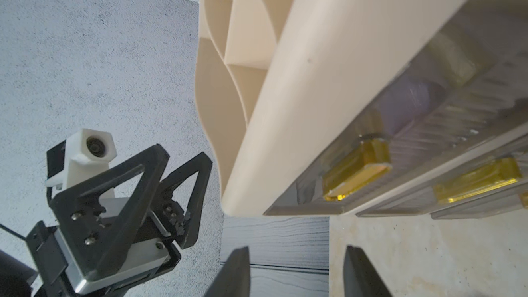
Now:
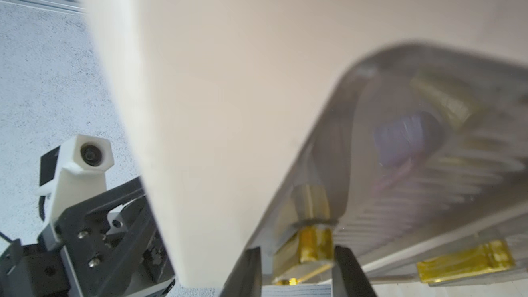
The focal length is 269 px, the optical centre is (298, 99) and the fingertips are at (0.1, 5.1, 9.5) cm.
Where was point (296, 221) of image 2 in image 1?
[361, 135]
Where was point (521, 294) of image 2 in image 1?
[506, 224]
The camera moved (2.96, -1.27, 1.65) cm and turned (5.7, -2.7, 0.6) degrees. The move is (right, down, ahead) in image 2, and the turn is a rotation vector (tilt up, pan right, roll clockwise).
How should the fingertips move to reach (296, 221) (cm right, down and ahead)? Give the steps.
Same point in image 1: (361, 135)
Lens distortion: small
Corrected for the turn = (361, 135) rotated by (-5.7, 2.7, -0.6) degrees = (376, 163)
Parallax in x = 376 - 296 = 80 px
Pixels from centre = 376 - 298 = 78 px
Depth = (focal length * move right - pixels from centre * move ahead) / parallax = (269 * 2.96 - 78 * 1.65) / 80 = (796.24 - 128.7) / 80 = 667.54 / 80 = 8.3 cm
Right of the camera ~ -0.1 cm
Down from the camera ~ 3.5 cm
Offset = (right, down, depth) - fingertips = (-0.1, 3.5, 8.3) - (0.1, 5.1, 9.5) = (-0.2, -1.6, -1.2) cm
Would the fingertips close on that exact spot? no
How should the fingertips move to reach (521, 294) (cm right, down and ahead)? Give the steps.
Same point in image 1: (506, 224)
Lens distortion: small, but non-square pixels can throw off triangulation
Depth ~ 21.0 cm
Right of the camera ~ 17.5 cm
Down from the camera ~ 14.2 cm
Offset = (right, down, depth) - fingertips = (17.5, 14.2, 21.0) - (0.1, 5.1, 9.5) = (17.4, 9.1, 11.5) cm
Would the fingertips close on that exact spot? no
